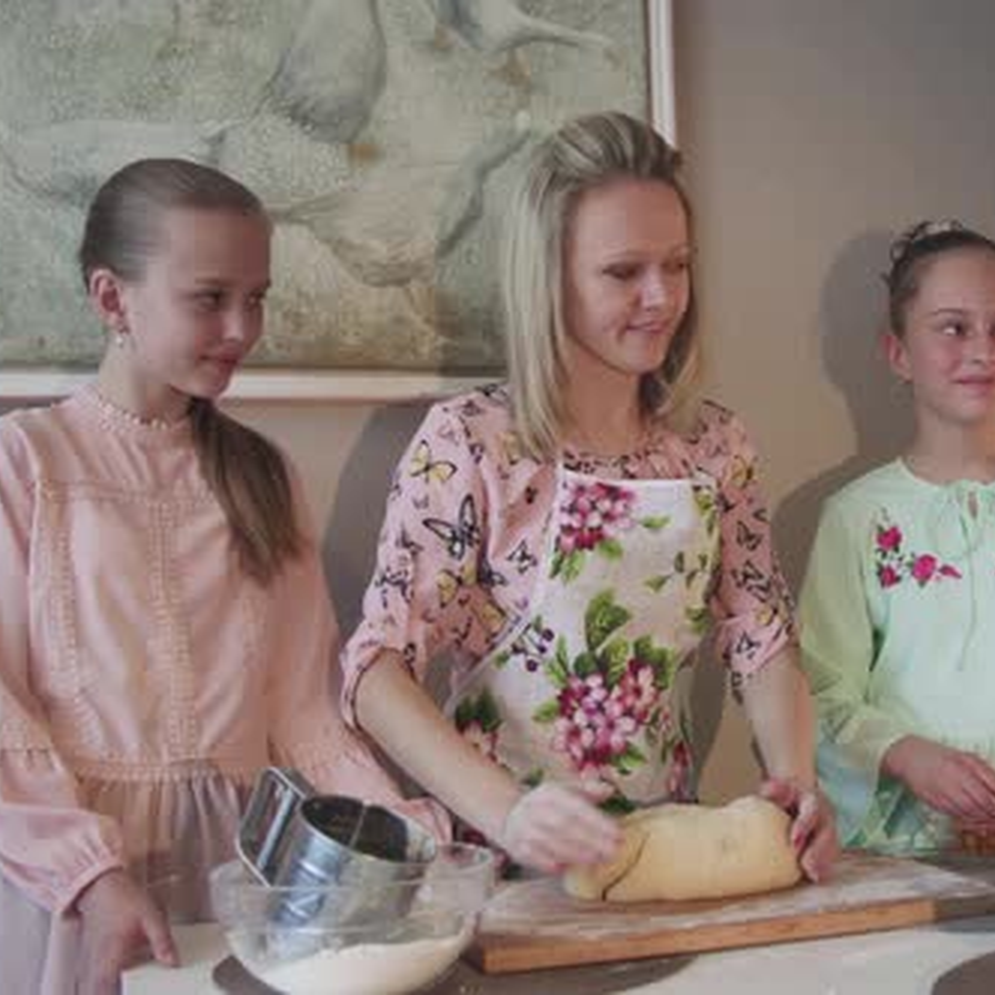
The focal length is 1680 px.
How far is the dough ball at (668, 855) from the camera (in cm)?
110.7
